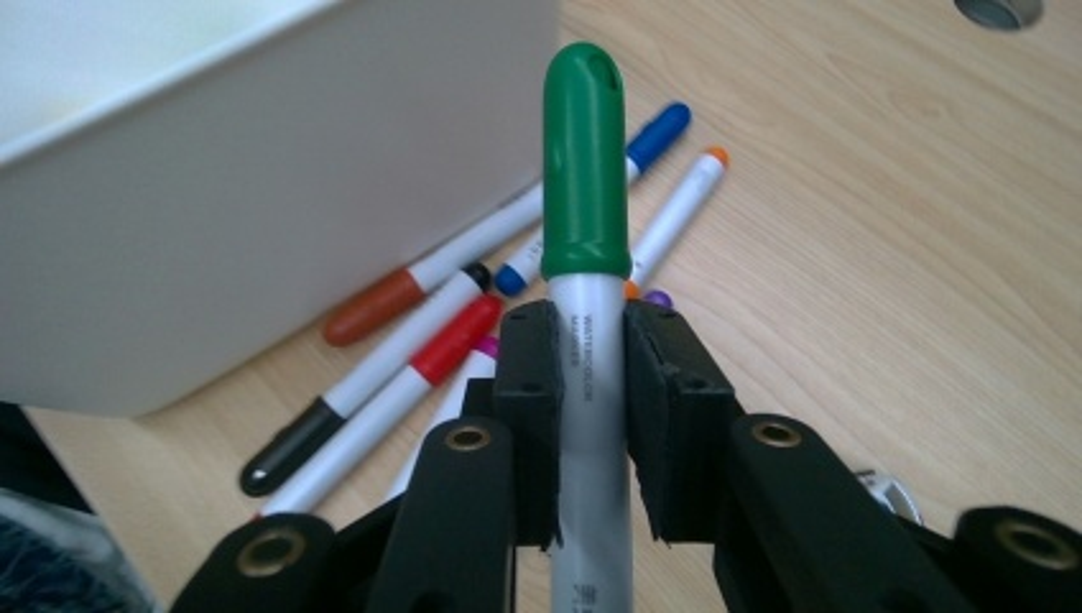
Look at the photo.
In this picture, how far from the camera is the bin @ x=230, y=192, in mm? I'd say 157 mm.
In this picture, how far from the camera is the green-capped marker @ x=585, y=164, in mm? I'd say 115 mm.
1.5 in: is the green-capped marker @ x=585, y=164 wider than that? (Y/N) N
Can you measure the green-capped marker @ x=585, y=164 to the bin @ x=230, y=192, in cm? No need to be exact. 11 cm or so.
